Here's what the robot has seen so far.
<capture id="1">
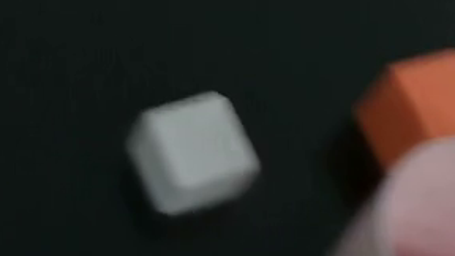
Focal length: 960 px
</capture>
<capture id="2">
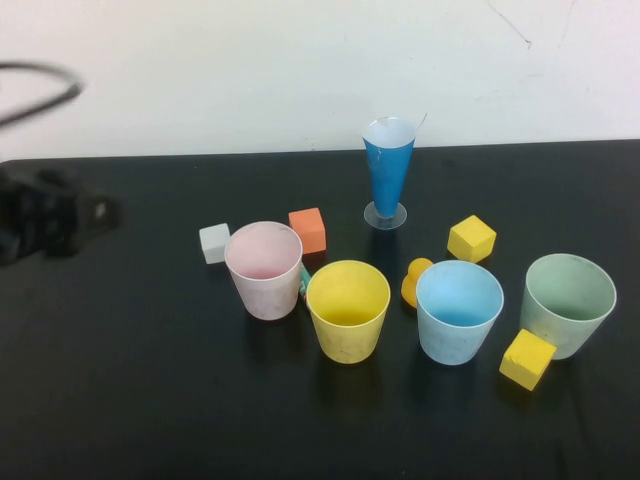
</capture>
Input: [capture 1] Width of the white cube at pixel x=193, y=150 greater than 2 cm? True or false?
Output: True.
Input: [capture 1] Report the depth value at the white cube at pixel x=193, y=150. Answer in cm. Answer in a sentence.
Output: The white cube at pixel x=193, y=150 lies at roughly 37.1 cm from the camera.
